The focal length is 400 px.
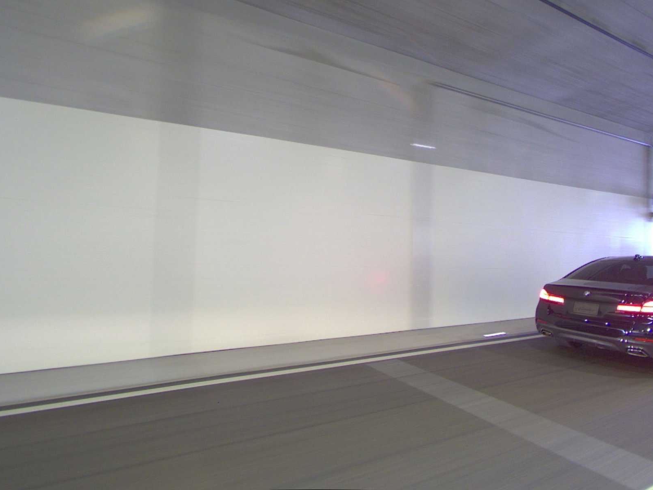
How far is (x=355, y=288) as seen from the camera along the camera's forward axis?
22.3ft

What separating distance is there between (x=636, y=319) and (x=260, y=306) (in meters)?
4.63

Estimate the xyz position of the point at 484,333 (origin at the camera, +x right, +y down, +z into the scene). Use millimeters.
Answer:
(2767, 1490, 7065)

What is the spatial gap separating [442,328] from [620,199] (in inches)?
301

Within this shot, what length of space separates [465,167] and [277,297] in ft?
15.5

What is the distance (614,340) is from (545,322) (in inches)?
30.4

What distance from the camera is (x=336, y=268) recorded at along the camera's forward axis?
21.7 ft

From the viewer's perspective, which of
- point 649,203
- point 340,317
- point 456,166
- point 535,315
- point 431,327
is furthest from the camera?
point 649,203

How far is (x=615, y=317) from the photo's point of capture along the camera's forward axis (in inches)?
179

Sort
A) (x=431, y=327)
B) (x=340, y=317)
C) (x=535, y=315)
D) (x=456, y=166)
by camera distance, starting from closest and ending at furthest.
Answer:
(x=535, y=315) < (x=340, y=317) < (x=431, y=327) < (x=456, y=166)

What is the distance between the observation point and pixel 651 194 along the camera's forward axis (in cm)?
1171

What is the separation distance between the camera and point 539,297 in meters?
5.21

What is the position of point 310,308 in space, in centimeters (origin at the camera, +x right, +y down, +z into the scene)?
(-25, 96, 636)

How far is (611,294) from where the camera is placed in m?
4.69

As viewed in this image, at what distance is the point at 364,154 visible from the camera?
692cm

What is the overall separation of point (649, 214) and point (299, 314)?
1185 cm

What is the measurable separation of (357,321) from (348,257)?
1071 mm

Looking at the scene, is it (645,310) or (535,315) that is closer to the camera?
(645,310)

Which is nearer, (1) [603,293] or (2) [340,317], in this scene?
(1) [603,293]

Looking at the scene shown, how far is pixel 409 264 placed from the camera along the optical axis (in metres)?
7.41

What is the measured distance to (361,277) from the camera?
6.91 meters

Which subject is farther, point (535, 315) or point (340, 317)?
point (340, 317)

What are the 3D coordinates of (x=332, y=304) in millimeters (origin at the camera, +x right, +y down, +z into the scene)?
(104, 927, 6580)
